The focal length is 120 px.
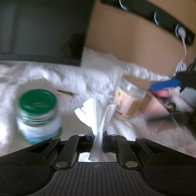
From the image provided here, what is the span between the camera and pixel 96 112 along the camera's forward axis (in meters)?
0.13

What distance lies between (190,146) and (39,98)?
1.595 feet

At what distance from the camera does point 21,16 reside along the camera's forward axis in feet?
0.62

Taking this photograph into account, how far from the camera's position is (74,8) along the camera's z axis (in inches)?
8.52

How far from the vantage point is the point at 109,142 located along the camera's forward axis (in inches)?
3.88

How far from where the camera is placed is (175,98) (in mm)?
412

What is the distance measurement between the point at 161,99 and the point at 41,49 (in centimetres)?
39.1

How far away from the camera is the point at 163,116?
288mm

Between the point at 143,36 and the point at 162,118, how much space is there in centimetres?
32.9

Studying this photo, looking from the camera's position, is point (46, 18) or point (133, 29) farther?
point (133, 29)

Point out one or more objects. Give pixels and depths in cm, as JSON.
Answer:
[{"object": "green screw lid", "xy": [38, 113], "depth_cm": 14.9}, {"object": "crumpled white paper tissue", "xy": [96, 113], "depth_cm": 12.8}, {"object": "pink open box", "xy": [159, 111], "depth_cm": 30.3}]

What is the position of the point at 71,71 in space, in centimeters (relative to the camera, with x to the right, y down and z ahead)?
(-8.7, -8.6, 37.5)

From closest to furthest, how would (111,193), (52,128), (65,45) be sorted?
(111,193), (52,128), (65,45)

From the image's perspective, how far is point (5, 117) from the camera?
185 mm

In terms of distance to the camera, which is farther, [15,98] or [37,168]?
[15,98]

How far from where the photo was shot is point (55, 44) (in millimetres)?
258

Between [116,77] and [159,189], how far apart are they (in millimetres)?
402

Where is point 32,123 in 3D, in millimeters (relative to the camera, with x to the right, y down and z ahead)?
(-94, 36, 149)
